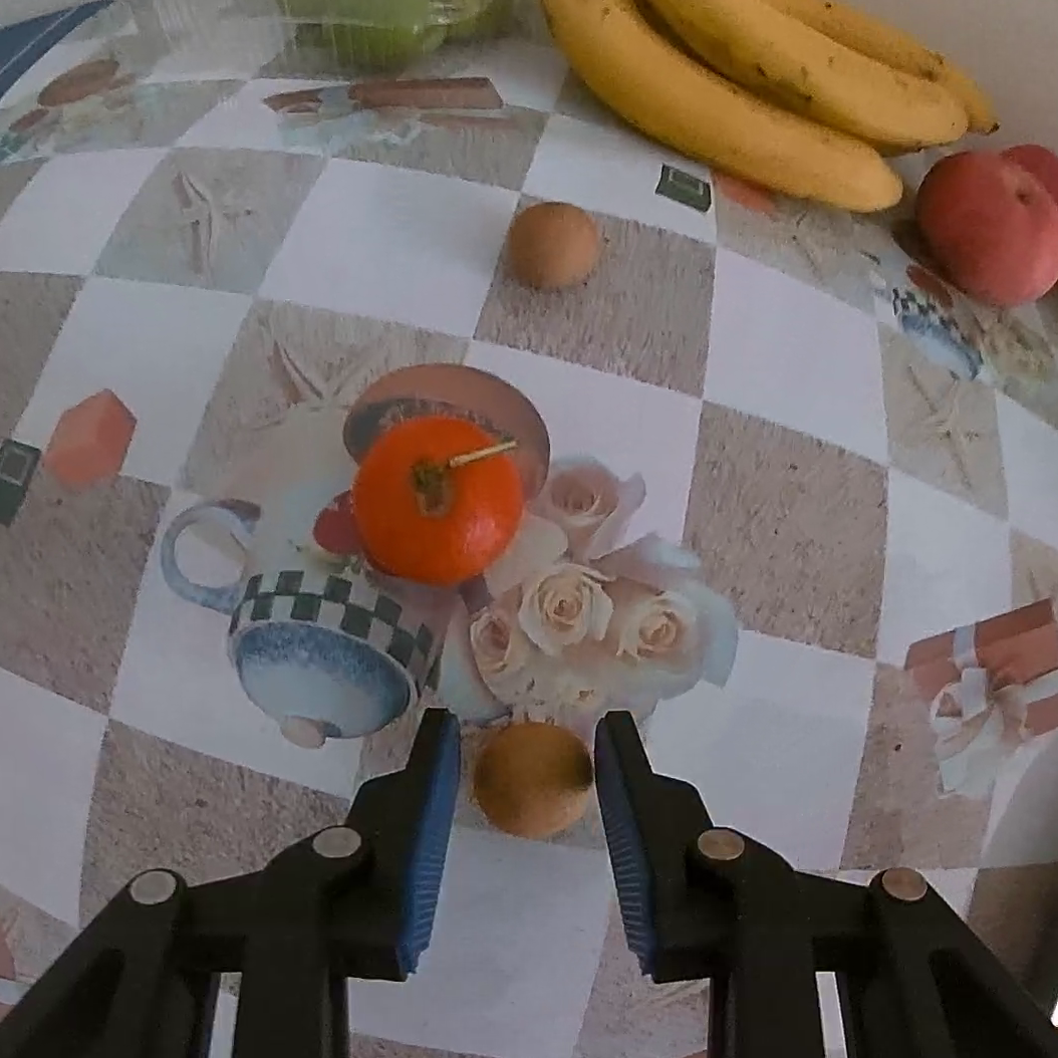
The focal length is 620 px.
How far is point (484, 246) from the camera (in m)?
0.170
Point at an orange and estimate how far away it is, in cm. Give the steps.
Position in the image: (435, 525)
Edge pixels: (355, 478), (519, 521)
Size in pixels = √((519 − 355)² + (521 − 478)²) = 170 px
Real size ≈ 3.5 cm
Distance = focal length × real size ÷ size in pixels = 620 × 3.5 ÷ 170 = 12.8 cm
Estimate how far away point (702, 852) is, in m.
0.076
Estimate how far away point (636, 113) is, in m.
0.183
